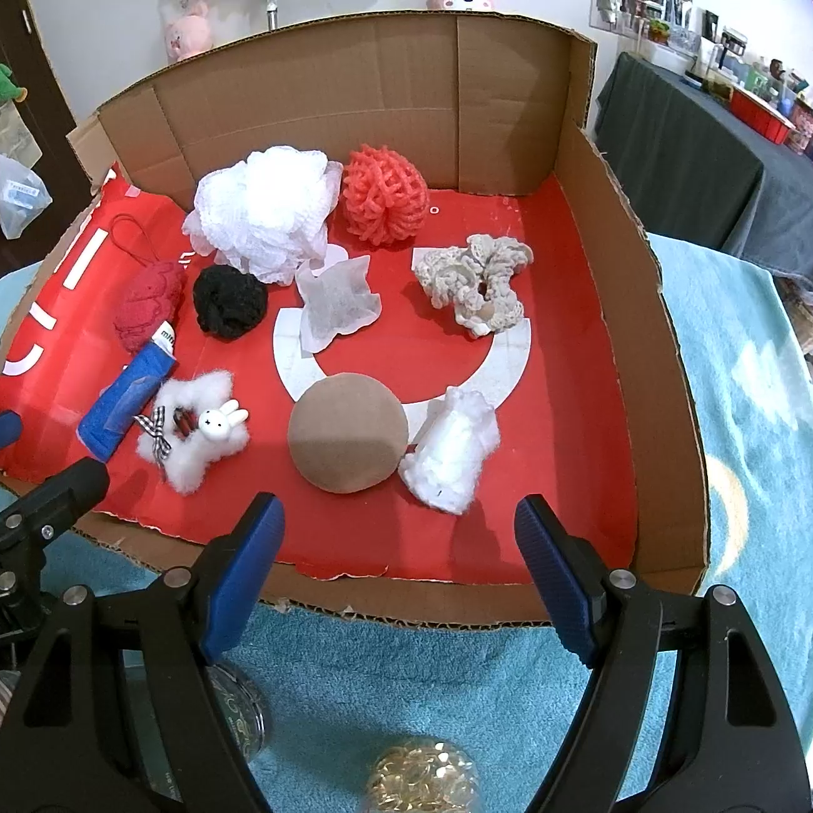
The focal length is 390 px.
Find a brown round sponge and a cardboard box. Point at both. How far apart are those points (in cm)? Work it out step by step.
Brown round sponge: at (346, 424), depth ~ 16.5 cm
Cardboard box: at (481, 100), depth ~ 18.4 cm
Difference across the image ~ 21.2 cm
Depth difference = 18.4 - 16.5 = 1.9 cm
Total distance = sqrt(difference across the image**2 + depth difference**2) = sqrt(21.2**2 + 1.9**2) = 21.3 cm
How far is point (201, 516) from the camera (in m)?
0.157
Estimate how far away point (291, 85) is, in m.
0.183
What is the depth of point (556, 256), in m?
0.204
